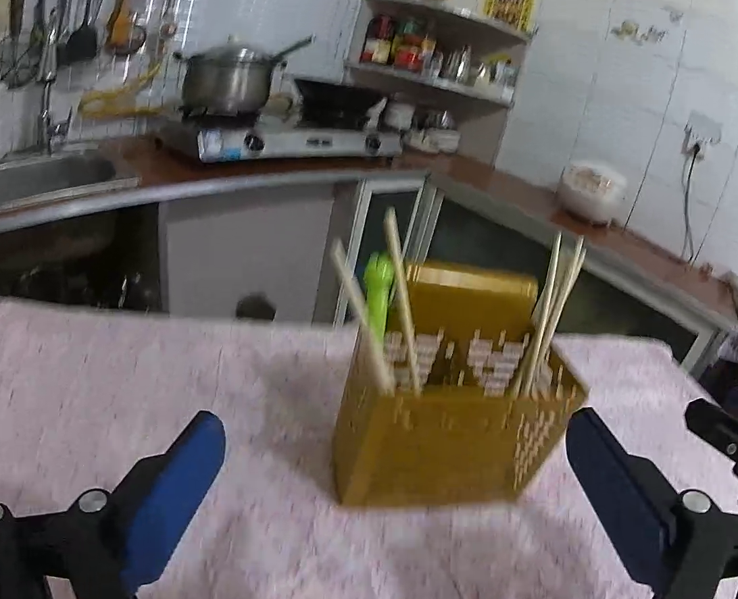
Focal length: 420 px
Tell me how far into the scene point (678, 128) sits, measured from the camera. Use a full sentence.

Measured from the camera, point (678, 128) is 1188 mm away.

need distance the yellow utensil holder at pixel (455, 435) to point (59, 169)
Use a full sentence. (Use unknown if it's out of view.)

Measured in 3D, the distance from the yellow utensil holder at pixel (455, 435) to point (59, 169) is 1036 mm.

Where in the image do you see the green utensil, and how far from the camera (in mm)? (Use unknown if it's out of view.)

(378, 294), 269 mm

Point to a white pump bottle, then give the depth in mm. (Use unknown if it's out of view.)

unknown

Find the real distance, not the image one, between point (716, 231) and the pink tablecloth at pixel (56, 408). Use a full sentence. (Use unknown if it's out of view.)

The segment joining point (716, 231) and the pink tablecloth at pixel (56, 408) has a length of 1881 mm.

Compute the norm of the vector from point (360, 265) to the pot at pixel (225, 77). Use a full sentence. (Use unknown if it's out of view.)

A string stretched from point (360, 265) to the pot at pixel (225, 77) would measure 741 mm.

